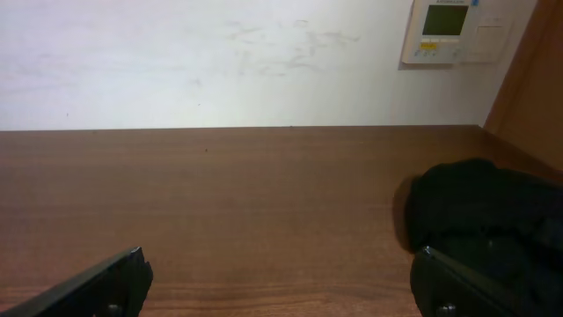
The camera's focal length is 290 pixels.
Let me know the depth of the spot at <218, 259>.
I'd say 31.0 centimetres.
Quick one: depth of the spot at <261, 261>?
30.9 centimetres, roughly.
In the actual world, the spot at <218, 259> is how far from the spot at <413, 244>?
That's roughly 22.3 centimetres.
